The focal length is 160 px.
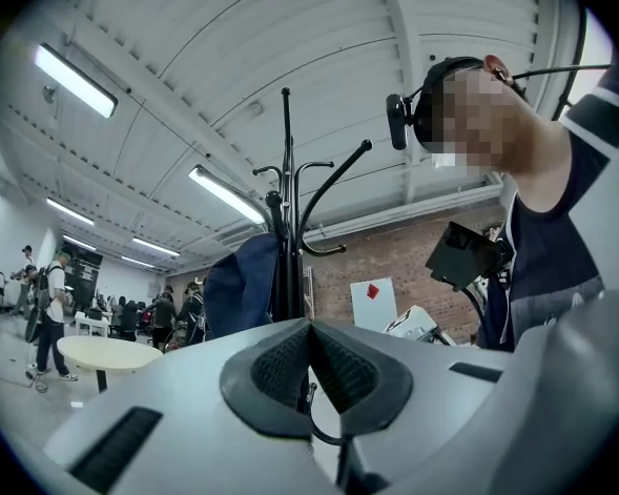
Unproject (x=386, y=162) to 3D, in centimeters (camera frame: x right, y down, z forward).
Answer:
(101.3, -111.8, 182.3)

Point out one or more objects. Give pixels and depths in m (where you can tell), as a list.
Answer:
- person (560, 249)
- black coat rack (286, 186): 0.333 m
- dark blue cap (240, 286): 0.218 m

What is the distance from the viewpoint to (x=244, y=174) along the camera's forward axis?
5.393ft

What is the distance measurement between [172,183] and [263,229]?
160.2 cm

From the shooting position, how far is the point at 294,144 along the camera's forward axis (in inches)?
61.14

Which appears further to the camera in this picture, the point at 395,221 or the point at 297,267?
the point at 395,221

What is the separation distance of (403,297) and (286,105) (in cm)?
264.2

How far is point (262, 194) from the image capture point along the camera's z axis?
78.35 inches

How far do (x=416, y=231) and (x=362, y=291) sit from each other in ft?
4.877

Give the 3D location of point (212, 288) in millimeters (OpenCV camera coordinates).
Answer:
(-143, 62, 212)

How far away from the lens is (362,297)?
6.204ft

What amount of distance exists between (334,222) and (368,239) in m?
0.799

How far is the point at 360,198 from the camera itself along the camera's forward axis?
2.501 metres

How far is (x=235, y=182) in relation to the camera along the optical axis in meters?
1.983

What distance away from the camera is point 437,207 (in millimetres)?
2185

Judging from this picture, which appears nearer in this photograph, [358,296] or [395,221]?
[358,296]

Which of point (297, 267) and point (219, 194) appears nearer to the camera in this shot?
point (297, 267)

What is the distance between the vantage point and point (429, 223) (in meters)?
2.328
